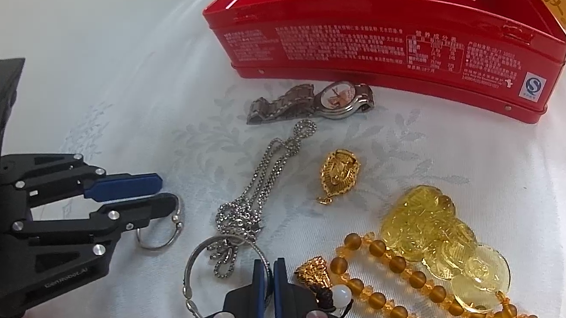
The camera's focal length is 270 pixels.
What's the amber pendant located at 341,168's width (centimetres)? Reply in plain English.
The amber pendant located at 341,168 is roughly 1.9 centimetres across.
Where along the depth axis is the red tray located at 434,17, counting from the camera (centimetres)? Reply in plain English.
The z-distance from the camera to the red tray located at 434,17 is 9.0 centimetres.
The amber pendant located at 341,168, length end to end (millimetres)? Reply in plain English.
The longest measurement of the amber pendant located at 341,168 is around 30 millimetres.
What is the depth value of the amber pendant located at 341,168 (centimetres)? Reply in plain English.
The amber pendant located at 341,168 is at a depth of 13.3 centimetres.
